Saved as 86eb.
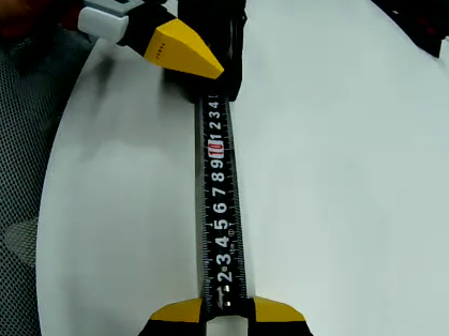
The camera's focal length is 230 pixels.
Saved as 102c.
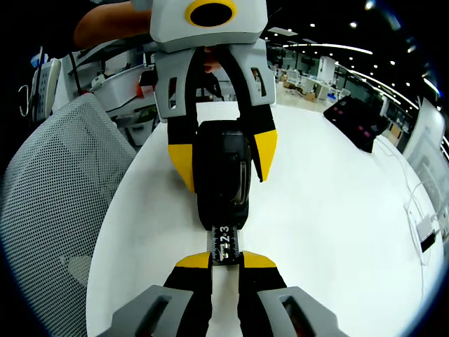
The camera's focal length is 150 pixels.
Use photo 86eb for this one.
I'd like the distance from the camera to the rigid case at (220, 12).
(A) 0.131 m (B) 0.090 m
A
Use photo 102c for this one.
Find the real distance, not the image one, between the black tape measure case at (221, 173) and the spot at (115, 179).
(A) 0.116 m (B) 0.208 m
B
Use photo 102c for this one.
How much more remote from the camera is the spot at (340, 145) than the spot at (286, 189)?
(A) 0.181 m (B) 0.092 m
B
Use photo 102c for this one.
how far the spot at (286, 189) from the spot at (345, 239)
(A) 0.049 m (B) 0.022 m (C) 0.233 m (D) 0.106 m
D
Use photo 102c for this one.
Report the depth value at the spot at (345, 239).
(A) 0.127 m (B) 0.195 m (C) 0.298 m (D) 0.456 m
A
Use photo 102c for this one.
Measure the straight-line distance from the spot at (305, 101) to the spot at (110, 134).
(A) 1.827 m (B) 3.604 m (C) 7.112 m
B
